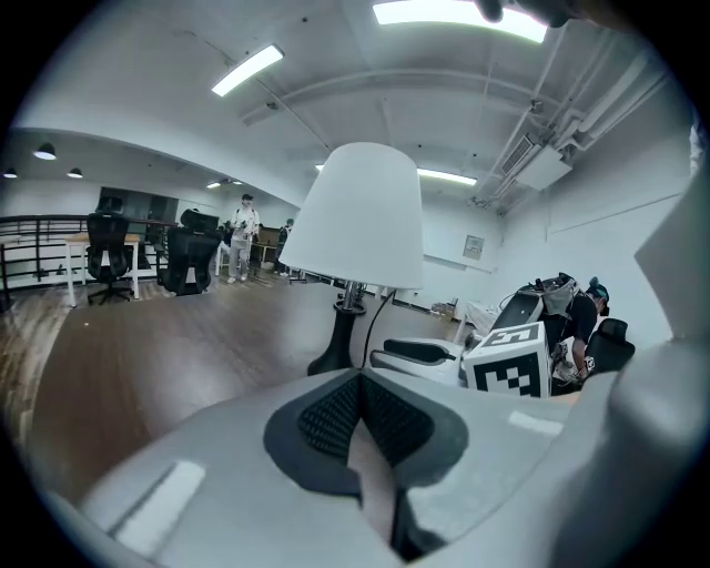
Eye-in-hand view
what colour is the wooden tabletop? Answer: The tabletop is brown.
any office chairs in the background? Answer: Yes, there are.
Report the depth value at the lamp located at (356, 216). Give it in mm. Number only. Answer: 162
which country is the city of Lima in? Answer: Peru
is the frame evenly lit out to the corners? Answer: No, the corners are black from the fisheye vignette.
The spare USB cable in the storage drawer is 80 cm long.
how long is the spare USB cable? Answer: 80 cm
